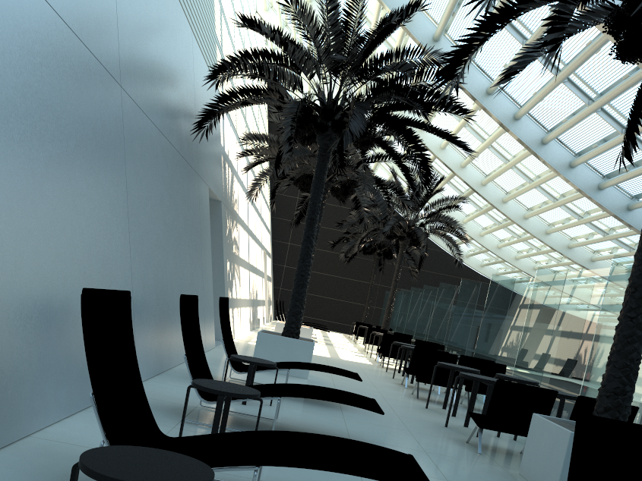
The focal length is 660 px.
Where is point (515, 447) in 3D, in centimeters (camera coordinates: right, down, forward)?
(251, 262, 820)

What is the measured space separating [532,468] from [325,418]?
2.46 m

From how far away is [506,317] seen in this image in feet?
46.5

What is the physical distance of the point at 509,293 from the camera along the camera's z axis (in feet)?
46.6

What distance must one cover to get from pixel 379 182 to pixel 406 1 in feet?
15.3

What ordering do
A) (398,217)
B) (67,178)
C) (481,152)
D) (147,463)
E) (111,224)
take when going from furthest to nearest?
(398,217), (481,152), (111,224), (67,178), (147,463)

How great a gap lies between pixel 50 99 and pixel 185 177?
5.84 meters

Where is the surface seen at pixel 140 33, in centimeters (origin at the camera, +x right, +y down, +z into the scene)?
(-223, -248, 882)

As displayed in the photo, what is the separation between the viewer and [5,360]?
425 cm

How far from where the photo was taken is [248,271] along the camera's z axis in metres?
22.1

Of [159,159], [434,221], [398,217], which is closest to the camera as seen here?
[159,159]

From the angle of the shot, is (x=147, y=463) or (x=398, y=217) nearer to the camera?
(x=147, y=463)

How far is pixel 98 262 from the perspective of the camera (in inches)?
251

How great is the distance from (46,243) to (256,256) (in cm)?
2044

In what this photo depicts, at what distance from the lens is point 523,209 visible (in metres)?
24.2

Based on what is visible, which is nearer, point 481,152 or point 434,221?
point 481,152

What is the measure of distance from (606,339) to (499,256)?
2214 cm

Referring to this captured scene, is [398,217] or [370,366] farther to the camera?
[398,217]

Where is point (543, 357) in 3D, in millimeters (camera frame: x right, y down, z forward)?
(3831, 1991, 11280)

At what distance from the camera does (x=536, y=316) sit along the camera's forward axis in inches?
446

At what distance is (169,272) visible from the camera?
955cm

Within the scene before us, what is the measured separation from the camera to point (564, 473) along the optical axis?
5.55 m

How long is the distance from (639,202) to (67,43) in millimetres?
15346
